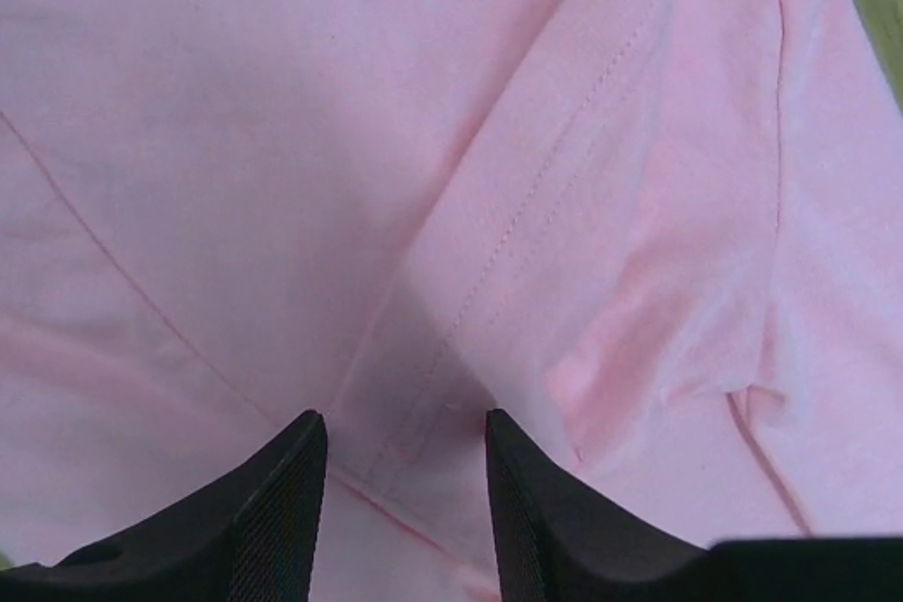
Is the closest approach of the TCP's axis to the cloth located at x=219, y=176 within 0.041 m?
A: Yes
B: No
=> B: No
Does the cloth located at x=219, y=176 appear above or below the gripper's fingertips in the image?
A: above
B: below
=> A: above
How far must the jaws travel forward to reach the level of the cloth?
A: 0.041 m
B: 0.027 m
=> A: 0.041 m
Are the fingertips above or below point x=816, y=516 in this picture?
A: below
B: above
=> B: above
